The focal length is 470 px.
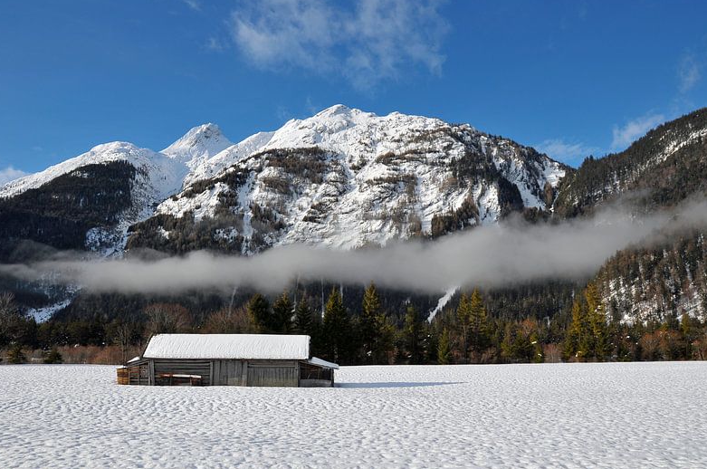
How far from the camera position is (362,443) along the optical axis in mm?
15392

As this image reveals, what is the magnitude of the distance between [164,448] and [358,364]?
207 feet

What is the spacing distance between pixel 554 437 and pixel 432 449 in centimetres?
534

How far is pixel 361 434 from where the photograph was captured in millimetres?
17125

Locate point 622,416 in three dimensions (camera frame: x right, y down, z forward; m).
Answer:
(12.75, 8.67, 22.21)

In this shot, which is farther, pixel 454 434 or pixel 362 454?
pixel 454 434

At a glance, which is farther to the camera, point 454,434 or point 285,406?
point 285,406

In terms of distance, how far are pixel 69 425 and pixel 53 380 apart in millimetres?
25147

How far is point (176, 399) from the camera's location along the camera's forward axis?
26.6m

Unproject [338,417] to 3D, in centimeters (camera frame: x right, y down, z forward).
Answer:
(-71, 845, 2133)

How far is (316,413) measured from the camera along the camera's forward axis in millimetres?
22632

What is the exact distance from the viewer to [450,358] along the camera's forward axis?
76480 mm

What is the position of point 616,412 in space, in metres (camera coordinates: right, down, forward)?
(13.17, 8.96, 23.42)

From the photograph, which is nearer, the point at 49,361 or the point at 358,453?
the point at 358,453

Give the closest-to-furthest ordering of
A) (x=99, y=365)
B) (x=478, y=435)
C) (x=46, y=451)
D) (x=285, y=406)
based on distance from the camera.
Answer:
(x=46, y=451) → (x=478, y=435) → (x=285, y=406) → (x=99, y=365)

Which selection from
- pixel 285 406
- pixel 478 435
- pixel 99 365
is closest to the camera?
pixel 478 435

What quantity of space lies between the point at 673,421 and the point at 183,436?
806 inches

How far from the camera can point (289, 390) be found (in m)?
33.7

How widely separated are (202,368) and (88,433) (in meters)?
22.0

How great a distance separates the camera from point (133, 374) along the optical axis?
124ft

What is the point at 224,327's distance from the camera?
7532cm

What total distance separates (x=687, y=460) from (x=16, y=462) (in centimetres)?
1768

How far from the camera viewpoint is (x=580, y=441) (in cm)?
1612
